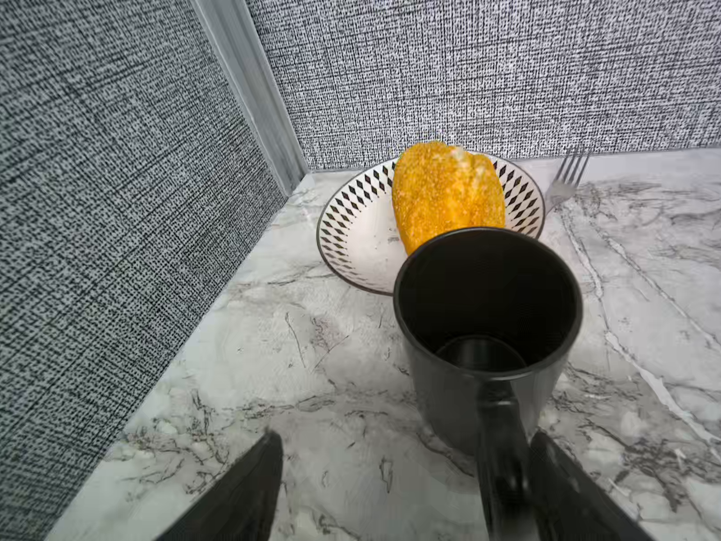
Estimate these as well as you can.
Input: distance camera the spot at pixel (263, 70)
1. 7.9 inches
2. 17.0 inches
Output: 2
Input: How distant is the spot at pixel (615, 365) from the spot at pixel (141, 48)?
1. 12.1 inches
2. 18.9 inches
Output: 2
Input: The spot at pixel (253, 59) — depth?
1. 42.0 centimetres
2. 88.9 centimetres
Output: 1
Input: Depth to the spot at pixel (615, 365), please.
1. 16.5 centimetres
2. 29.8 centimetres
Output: 1
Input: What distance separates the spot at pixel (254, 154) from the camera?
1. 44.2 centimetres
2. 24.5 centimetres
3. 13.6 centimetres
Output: 1
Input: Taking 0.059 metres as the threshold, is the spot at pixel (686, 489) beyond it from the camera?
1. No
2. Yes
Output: 2
